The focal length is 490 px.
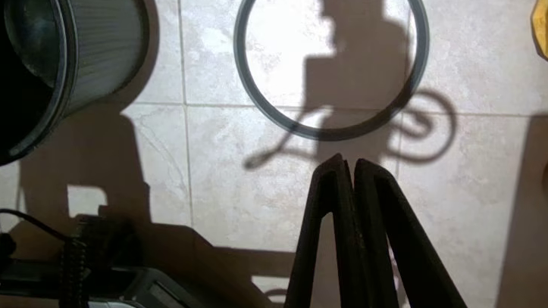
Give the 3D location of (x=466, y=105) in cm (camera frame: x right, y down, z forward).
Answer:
(26.5, -6.7, 66.0)

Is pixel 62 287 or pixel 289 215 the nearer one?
pixel 62 287

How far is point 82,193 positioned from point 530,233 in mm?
680

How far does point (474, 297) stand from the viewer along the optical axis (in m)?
0.73

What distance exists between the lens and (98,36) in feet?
1.68

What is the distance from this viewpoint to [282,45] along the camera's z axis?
66.7cm

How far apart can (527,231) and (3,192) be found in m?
0.80

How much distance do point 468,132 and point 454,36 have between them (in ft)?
0.44

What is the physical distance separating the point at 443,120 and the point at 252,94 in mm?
269

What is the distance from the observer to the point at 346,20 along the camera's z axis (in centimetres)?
64.9

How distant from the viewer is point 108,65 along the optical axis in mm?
555

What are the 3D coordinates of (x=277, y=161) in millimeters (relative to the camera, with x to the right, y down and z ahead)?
(5, 12, 709)

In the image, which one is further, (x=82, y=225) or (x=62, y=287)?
(x=82, y=225)

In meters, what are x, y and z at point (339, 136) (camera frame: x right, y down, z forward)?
(0.093, -0.024, 0.689)

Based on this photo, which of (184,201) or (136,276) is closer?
(136,276)

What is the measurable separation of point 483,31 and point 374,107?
173mm

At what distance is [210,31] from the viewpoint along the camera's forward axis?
2.214 feet

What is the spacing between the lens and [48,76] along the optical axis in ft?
2.33

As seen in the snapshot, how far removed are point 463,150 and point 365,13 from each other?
233 millimetres

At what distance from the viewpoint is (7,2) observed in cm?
68.8

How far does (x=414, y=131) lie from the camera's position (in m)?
0.68
